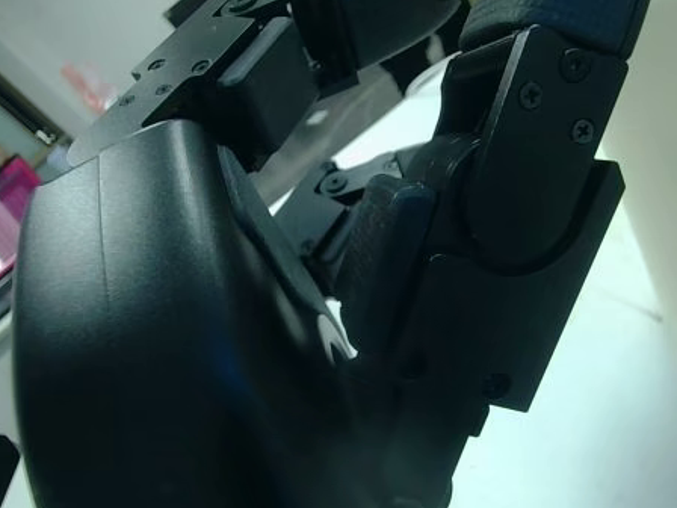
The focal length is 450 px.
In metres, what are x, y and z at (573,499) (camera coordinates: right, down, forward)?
(0.088, 0.092, 0.166)

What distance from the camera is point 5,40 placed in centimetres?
314.3

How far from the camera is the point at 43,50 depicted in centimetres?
315.9

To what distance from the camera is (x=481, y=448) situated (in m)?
0.20

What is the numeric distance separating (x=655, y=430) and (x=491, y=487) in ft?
0.22

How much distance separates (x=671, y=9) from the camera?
8.5 cm

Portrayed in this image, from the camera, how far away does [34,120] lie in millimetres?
3366

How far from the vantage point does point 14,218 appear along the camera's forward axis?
1203mm

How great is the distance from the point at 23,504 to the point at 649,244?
0.51 meters

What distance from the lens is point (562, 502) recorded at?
0.547 ft

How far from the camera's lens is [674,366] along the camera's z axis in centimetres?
17.3

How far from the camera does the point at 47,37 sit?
3115mm

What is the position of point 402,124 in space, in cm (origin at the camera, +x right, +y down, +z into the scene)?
(7.2, -14.4, 49.2)

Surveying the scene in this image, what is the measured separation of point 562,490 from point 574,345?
0.211ft

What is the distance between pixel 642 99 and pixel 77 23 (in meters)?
3.79

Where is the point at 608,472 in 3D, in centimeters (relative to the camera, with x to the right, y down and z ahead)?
(10.0, 8.1, 16.4)
